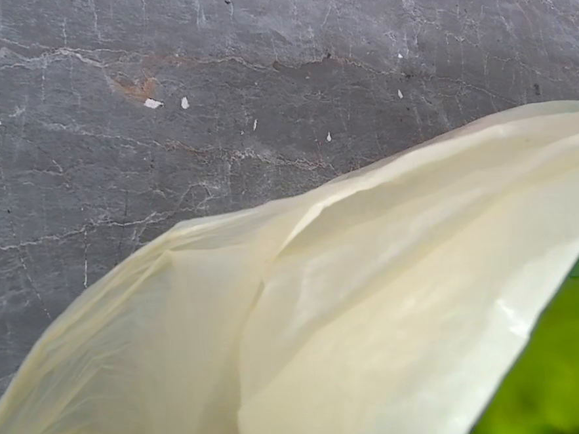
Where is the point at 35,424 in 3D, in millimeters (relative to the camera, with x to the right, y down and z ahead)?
(-85, 65, 149)

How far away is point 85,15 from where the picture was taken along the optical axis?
0.632 ft

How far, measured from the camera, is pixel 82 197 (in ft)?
0.568

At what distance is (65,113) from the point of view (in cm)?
17.9

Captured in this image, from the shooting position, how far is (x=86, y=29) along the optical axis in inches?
7.52

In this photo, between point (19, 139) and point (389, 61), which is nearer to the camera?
point (19, 139)

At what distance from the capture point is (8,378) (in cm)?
15.0

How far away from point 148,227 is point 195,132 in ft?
0.150

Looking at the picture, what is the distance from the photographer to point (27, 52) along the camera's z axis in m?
0.179

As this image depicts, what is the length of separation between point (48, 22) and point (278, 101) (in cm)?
10.4

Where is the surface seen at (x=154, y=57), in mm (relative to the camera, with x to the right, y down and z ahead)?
(-61, -68, 200)

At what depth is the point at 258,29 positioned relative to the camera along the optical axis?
0.226 m

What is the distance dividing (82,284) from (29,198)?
3.6cm

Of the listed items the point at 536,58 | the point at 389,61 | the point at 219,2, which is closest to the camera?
the point at 219,2

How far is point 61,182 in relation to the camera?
0.563ft

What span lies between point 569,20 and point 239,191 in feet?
1.020

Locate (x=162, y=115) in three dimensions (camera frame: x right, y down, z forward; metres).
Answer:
(-0.056, -0.042, 0.194)

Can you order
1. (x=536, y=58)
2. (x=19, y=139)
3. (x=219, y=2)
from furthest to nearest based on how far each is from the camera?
1. (x=536, y=58)
2. (x=219, y=2)
3. (x=19, y=139)

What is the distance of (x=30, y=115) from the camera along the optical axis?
17.3cm

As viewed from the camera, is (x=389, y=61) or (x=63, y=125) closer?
(x=63, y=125)

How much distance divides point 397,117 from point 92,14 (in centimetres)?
15.9

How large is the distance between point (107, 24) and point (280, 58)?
0.082 meters
